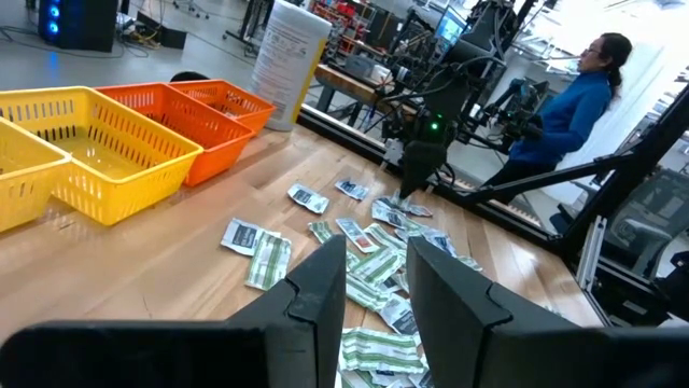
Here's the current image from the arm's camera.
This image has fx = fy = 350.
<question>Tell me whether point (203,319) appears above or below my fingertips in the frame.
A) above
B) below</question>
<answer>B)</answer>
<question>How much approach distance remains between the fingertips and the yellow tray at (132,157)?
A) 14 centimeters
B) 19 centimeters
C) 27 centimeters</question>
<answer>C)</answer>
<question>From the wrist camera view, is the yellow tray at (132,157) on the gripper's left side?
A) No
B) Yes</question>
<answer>B)</answer>
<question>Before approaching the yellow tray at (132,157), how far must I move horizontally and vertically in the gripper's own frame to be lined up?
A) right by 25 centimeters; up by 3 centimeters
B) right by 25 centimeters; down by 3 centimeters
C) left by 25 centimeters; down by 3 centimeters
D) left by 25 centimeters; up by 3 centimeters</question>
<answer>C)</answer>
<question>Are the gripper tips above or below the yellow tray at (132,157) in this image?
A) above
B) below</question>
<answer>B)</answer>
